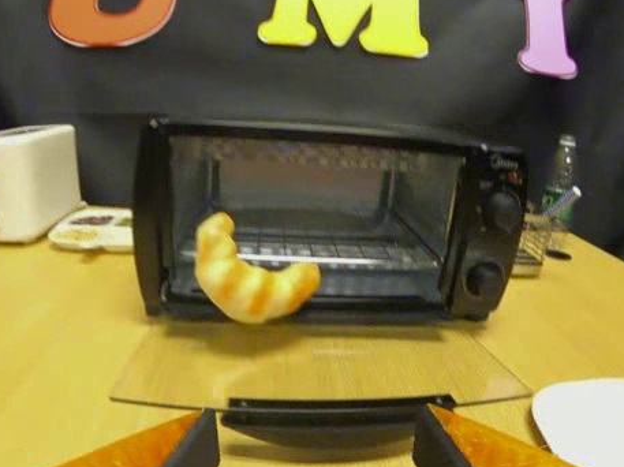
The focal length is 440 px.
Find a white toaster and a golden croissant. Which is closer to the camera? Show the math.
White toaster: at (18, 183), depth ≈ 44.5 cm
Golden croissant: at (253, 273), depth ≈ 32.0 cm
Compare the depths: 32.0 < 44.5
Closer to the camera: golden croissant
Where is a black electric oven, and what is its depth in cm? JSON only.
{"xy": [497, 208], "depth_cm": 33.5}
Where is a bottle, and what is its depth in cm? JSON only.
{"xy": [563, 171], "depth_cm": 62.1}
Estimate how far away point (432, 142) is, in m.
0.332
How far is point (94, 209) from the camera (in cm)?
64.1
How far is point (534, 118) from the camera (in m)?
0.823
